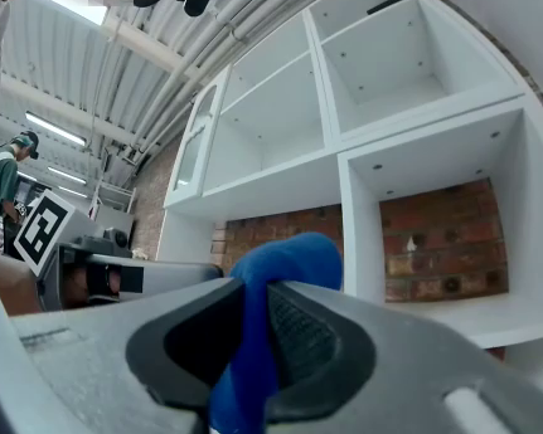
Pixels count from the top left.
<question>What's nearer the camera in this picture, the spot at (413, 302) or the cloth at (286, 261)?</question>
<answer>Pretty sure it's the cloth at (286, 261).</answer>
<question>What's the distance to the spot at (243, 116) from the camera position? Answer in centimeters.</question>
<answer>61.6 centimeters or so.</answer>
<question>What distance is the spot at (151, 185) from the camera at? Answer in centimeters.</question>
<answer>Looks like 223.1 centimeters.</answer>
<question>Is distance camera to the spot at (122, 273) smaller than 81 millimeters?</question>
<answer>No</answer>
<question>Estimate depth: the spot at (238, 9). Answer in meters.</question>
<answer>Somewhere near 0.757 meters.</answer>
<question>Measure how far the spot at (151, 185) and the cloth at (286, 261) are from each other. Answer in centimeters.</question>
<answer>Around 268.2 centimeters, point to point.</answer>
